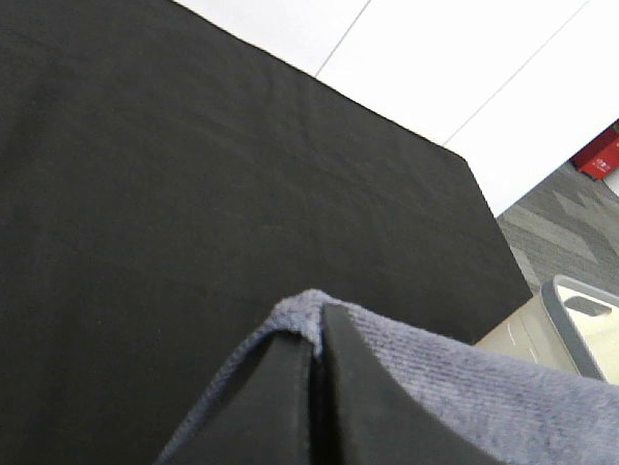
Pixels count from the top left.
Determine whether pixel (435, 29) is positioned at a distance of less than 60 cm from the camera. No.
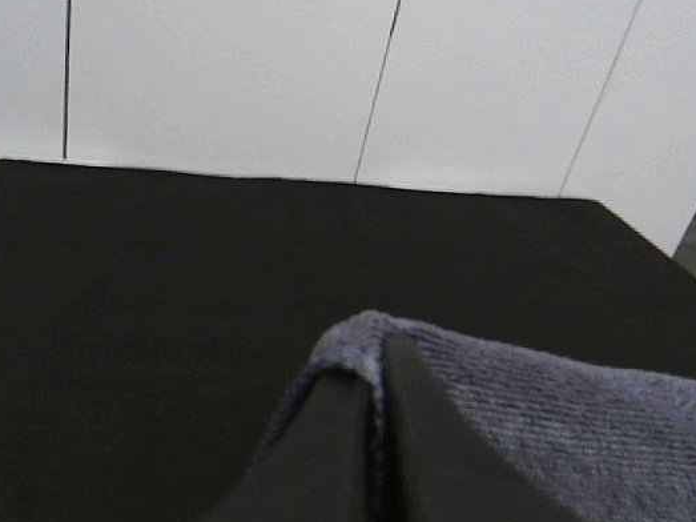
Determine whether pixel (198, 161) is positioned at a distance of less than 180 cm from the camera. Yes.
